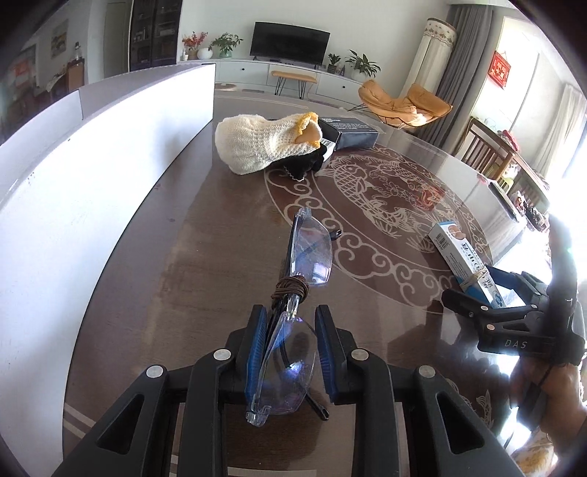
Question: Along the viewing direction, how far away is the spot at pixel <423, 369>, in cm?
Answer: 6.2 centimeters

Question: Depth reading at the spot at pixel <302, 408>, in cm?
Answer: 11.0 centimeters

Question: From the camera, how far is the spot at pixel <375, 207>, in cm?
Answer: 23.7 centimeters

